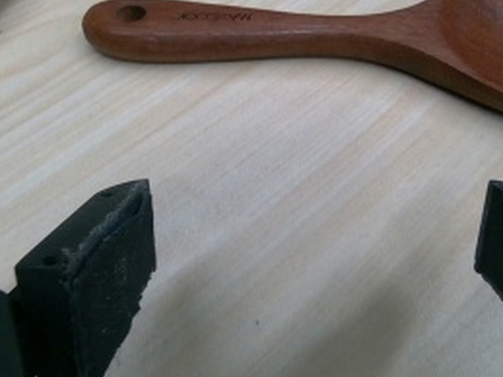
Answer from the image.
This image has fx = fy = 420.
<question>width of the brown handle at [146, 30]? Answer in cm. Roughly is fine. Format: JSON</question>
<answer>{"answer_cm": 2}</answer>
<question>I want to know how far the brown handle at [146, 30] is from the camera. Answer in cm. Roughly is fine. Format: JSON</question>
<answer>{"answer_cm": 15}</answer>
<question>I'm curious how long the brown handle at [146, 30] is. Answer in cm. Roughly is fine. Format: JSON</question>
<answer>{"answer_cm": 10}</answer>
